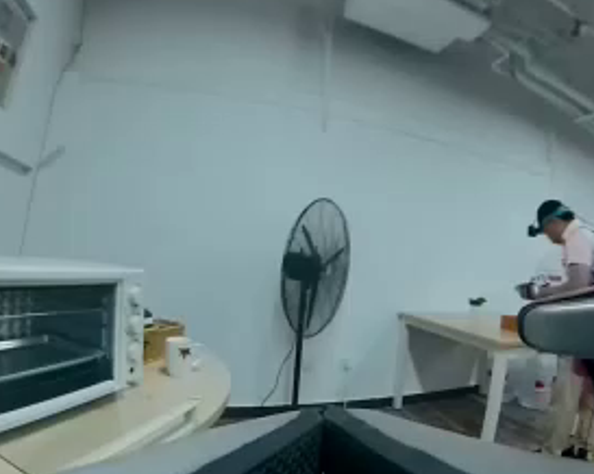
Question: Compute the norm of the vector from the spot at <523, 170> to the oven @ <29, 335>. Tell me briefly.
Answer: That's roughly 365 cm.

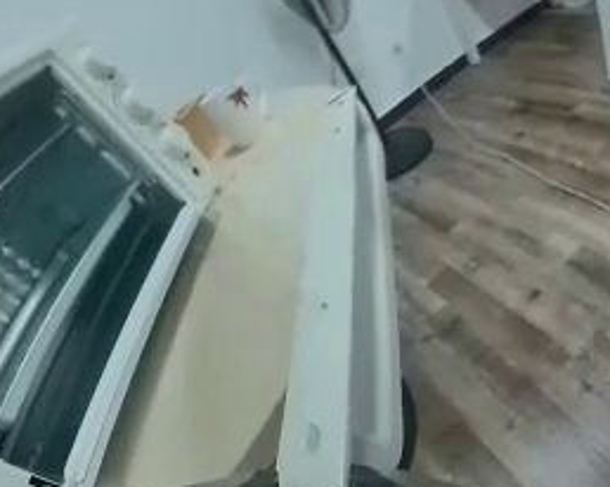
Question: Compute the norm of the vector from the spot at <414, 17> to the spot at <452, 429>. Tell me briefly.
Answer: That's roughly 202 cm.

